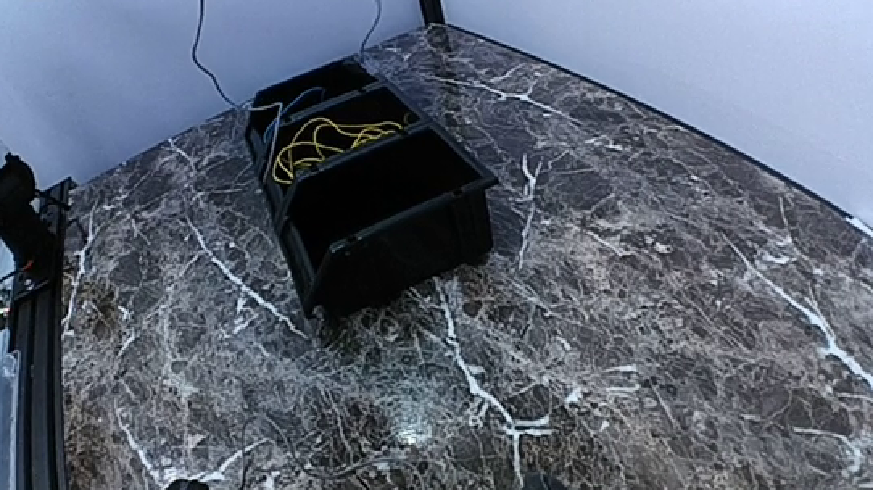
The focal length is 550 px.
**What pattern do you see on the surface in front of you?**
It has a dark marble-like pattern with white veins running through it.

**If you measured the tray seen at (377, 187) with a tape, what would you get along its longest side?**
7.4 inches

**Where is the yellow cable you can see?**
In the middle black bin

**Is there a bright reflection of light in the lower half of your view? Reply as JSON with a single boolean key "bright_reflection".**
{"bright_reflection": true}

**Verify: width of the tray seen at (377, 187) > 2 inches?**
Yes

